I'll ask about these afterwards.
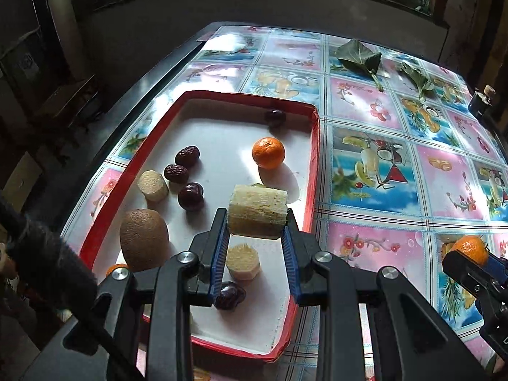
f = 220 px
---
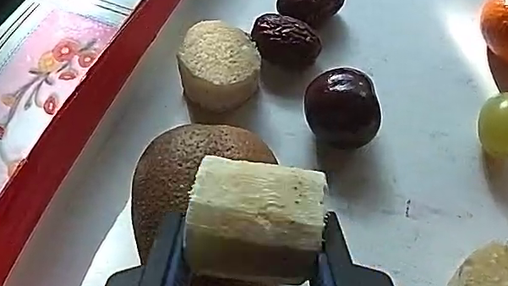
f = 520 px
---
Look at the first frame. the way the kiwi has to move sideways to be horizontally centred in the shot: right.
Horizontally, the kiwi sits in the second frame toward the left.
